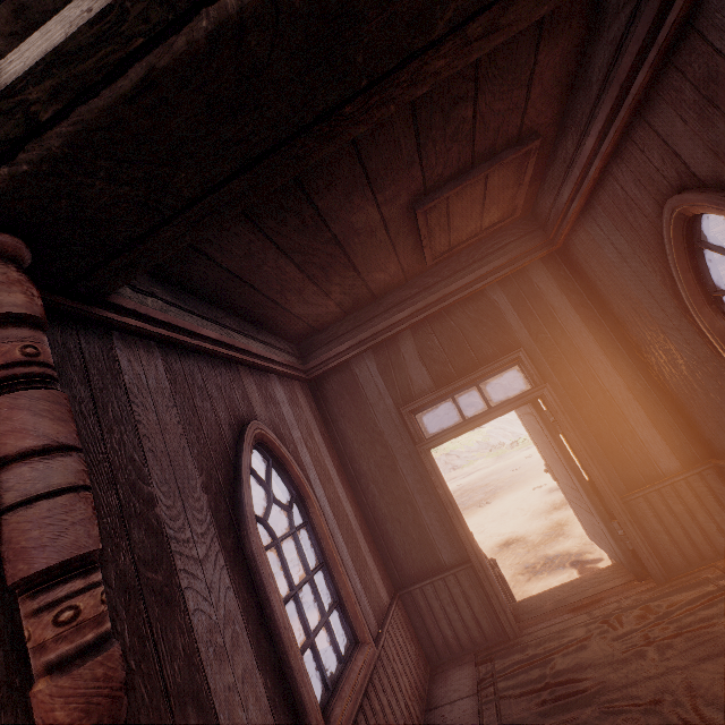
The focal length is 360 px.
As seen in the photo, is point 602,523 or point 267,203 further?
point 602,523

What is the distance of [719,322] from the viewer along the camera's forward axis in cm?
282

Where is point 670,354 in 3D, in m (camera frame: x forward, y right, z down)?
(3.65, 3.10, -0.09)

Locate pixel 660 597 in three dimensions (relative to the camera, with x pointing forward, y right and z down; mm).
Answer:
(3531, 2908, 2290)

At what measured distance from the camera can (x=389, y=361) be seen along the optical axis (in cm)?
496

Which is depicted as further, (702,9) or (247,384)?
(247,384)

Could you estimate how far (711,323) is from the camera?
2.87 meters

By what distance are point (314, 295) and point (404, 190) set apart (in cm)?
156

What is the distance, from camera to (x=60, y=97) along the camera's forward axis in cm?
128

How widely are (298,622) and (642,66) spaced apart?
13932 mm

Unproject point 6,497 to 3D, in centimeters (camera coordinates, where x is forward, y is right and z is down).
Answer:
(113, -111, 42)

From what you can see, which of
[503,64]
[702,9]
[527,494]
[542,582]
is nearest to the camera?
[702,9]

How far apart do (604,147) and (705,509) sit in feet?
12.3

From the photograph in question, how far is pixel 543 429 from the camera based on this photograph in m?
4.69

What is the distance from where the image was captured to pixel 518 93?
2.79m

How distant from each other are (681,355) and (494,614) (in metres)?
3.39

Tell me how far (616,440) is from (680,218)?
8.21 ft

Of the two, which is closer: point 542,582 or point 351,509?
point 351,509

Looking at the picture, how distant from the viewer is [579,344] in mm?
4391

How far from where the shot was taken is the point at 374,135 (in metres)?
2.56

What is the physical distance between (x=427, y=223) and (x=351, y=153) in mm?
1378

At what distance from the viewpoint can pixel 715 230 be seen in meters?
23.9

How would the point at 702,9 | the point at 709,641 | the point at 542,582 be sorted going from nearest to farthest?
the point at 702,9 < the point at 709,641 < the point at 542,582
